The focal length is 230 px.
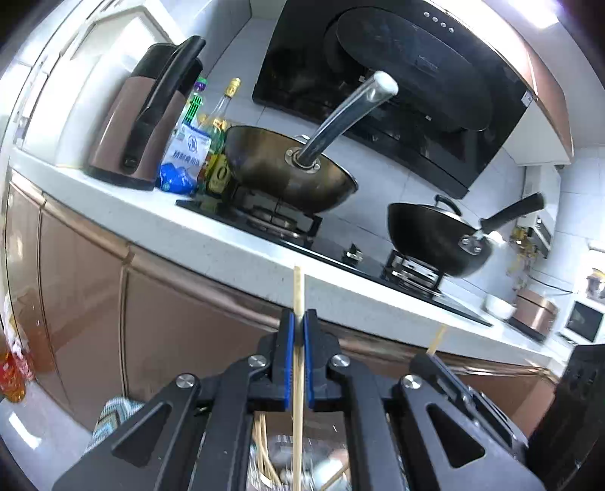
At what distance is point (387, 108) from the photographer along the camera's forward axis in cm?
61.9

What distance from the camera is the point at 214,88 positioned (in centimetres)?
69.2

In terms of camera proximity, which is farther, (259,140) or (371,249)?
(371,249)

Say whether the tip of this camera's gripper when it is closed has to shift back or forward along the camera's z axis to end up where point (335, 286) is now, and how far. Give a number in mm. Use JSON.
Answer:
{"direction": "forward", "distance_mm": 114}

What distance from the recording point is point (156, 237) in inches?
8.84

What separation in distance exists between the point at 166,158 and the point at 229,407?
49.1cm

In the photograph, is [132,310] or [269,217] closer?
[132,310]

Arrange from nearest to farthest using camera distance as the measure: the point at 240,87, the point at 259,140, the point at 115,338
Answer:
the point at 115,338 < the point at 259,140 < the point at 240,87

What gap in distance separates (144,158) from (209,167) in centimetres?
33.8

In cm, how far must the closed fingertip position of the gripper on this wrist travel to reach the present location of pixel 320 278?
11.7

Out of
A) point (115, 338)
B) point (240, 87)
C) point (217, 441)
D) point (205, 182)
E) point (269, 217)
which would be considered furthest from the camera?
point (240, 87)

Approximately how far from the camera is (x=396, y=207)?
0.517 meters

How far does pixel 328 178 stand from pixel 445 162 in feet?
1.968

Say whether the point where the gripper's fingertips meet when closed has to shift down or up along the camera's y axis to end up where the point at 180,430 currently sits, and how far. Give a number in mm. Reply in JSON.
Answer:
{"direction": "down", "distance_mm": 18}

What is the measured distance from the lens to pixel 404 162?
2.454 ft

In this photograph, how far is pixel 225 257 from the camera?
0.233 m

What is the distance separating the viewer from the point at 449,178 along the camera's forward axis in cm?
73.4

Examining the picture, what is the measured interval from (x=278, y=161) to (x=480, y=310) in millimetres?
1187

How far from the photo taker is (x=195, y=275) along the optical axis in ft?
0.789

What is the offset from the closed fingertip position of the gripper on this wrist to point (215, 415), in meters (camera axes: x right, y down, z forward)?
(-0.025, 0.014, -0.076)

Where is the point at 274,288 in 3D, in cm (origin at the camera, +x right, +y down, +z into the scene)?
(-2.7, 3.6, 24.2)

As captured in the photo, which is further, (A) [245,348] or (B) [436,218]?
(B) [436,218]

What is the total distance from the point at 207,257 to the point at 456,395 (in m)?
0.249

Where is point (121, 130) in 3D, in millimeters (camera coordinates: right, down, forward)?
(-276, -192, 242)

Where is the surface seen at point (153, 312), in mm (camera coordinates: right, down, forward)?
(-189, 76, 250)

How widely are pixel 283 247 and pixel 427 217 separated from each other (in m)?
0.333

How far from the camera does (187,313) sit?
0.251 meters
